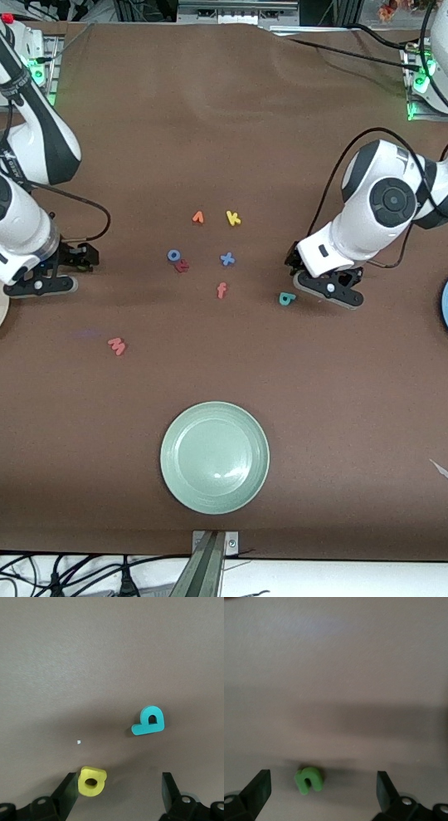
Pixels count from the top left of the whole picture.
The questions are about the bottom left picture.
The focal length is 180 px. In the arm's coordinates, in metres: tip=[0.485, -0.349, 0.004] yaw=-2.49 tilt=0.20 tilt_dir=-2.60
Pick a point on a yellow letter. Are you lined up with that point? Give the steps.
Yellow letter: pixel (91, 781)
Where the gripper would land: (118, 772)
Offset right in the picture ≈ -0.026 m
Offset up in the picture ≈ -0.006 m
Picture right, in the arm's axes = (cos(yaw), sin(yaw)) = (cos(-2.49), sin(-2.49)) = (-0.795, -0.606)
Picture up, in the arm's axes = (-sin(yaw), cos(yaw)) = (0.606, -0.795)
Move = offset right × picture right + offset up × picture up = -0.026 × (-0.795, -0.606) + (-0.006) × (0.606, -0.795) = (0.017, 0.021) m
New position = tip + move = (0.485, -0.349) + (0.017, 0.021) = (0.502, -0.328) m
Distance to move = √(0.017² + 0.021²) = 0.027 m
Lined up (within 0.02 m)? 0.027 ≥ 0.02, so no
